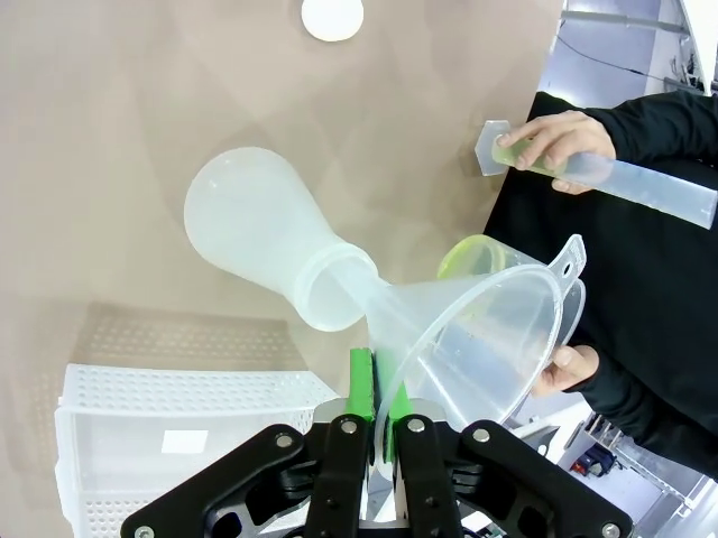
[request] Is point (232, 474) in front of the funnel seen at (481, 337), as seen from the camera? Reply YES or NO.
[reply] YES
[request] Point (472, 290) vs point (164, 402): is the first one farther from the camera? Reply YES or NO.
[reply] NO
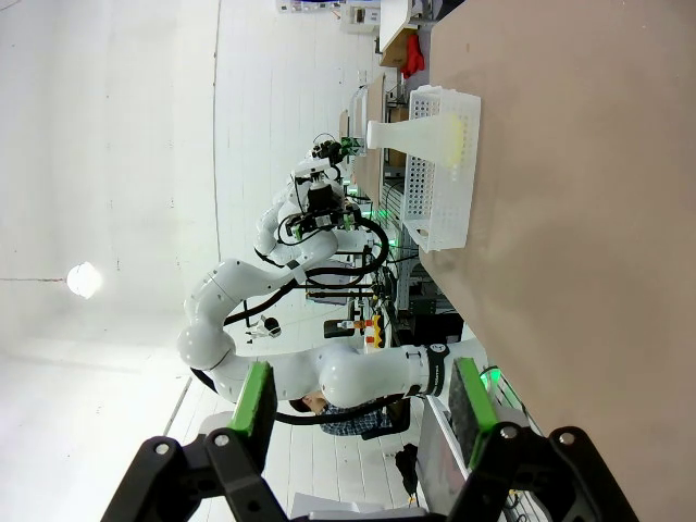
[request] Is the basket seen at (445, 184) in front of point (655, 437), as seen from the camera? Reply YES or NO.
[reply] NO
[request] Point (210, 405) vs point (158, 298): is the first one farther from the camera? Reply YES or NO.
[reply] NO
